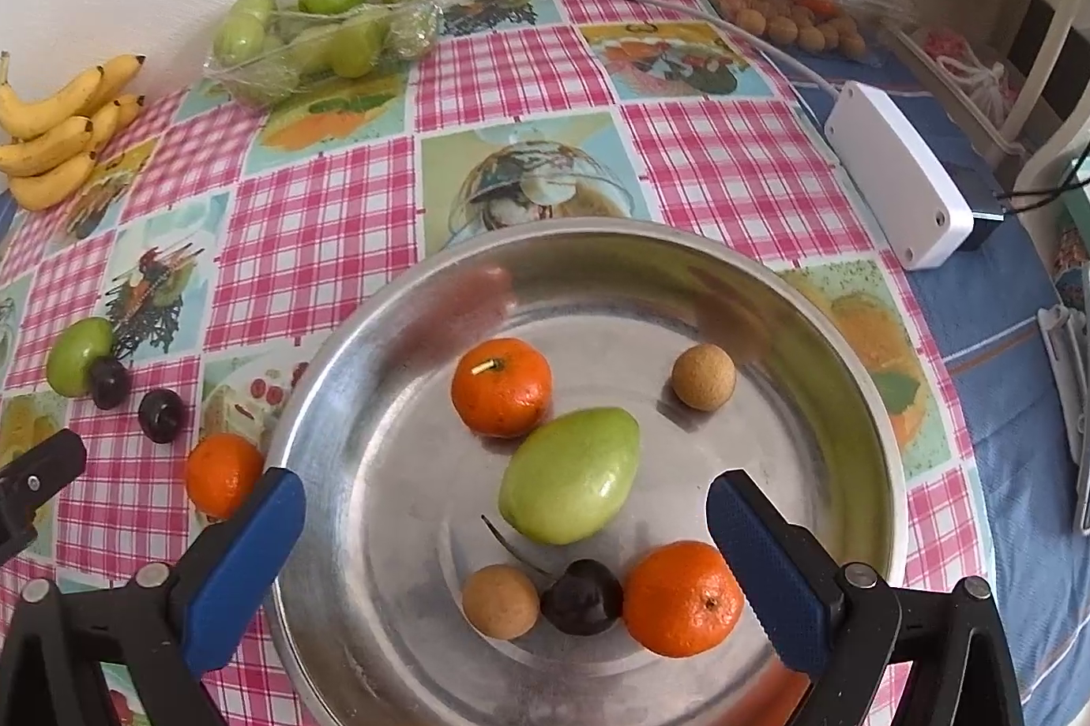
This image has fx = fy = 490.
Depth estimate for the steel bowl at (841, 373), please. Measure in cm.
~15.2 cm
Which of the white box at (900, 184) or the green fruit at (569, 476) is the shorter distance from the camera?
the green fruit
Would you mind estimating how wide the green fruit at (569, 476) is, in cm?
~5.4 cm
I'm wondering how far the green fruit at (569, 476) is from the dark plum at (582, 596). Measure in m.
~0.042 m
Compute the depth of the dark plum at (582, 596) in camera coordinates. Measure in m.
~0.141 m
